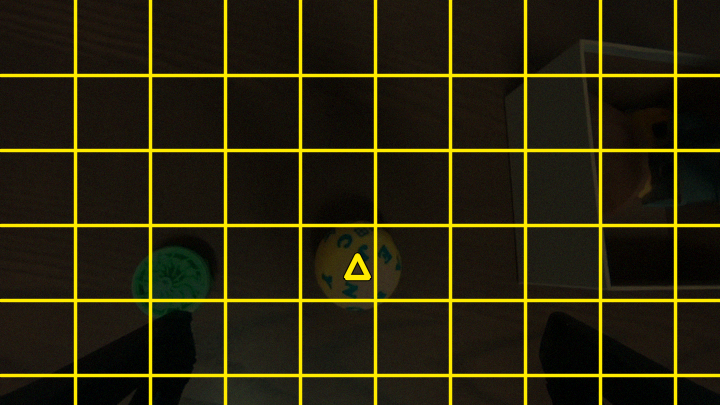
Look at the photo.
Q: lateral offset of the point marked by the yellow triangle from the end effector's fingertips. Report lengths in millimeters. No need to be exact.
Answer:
Approximately 3mm to the left.
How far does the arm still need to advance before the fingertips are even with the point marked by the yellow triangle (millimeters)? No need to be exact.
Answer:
135mm in the pointing direction.
